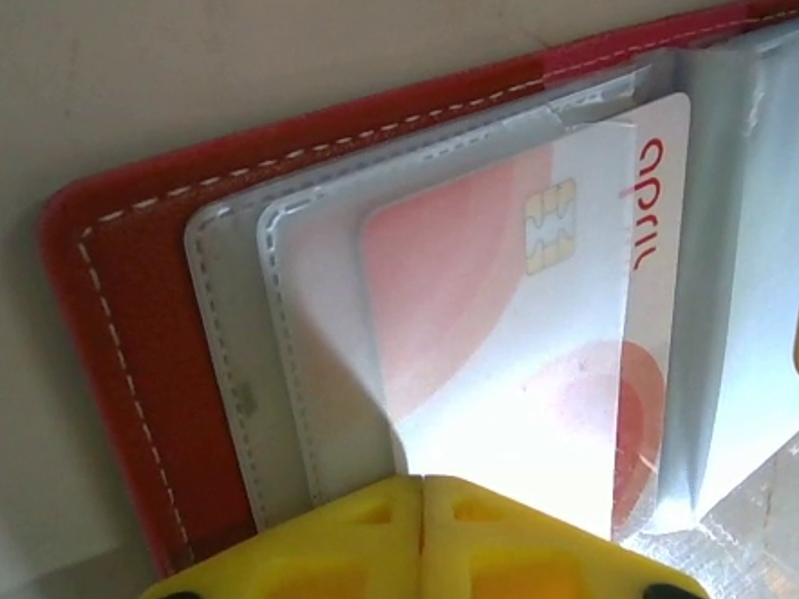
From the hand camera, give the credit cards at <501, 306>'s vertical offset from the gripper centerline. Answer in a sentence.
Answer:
Measured in the wrist cam image, the credit cards at <501, 306>'s vertical distance from the end effector's aim line is 0.026 meters up.
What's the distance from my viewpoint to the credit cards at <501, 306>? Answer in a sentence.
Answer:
Relative to the camera, the credit cards at <501, 306> sits at a depth of 0.090 meters.
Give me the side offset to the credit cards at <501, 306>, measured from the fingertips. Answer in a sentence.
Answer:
The sideways correction needed to align the end effector with the credit cards at <501, 306> is 0.010 meters to the right.
